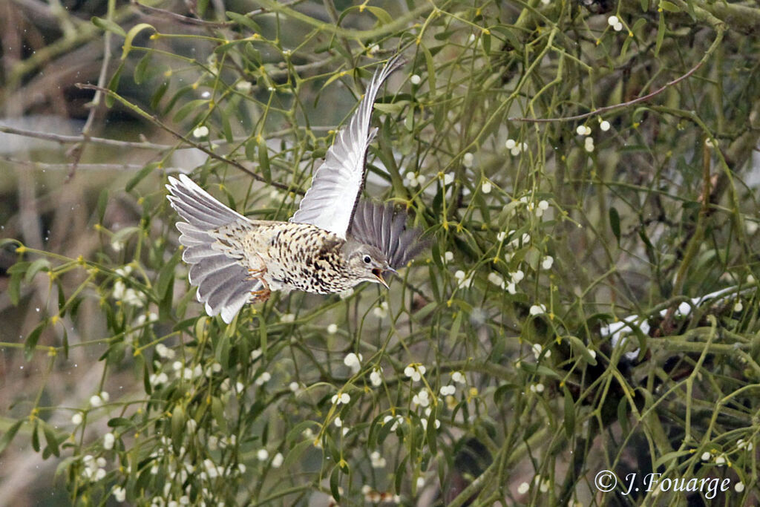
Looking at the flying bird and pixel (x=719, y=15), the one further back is pixel (x=719, y=15).
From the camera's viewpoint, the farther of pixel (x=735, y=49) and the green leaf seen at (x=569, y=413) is pixel (x=735, y=49).
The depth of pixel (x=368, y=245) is 0.95 m.
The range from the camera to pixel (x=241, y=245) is 1.06 m.
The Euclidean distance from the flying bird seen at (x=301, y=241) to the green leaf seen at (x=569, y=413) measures 0.38 m.
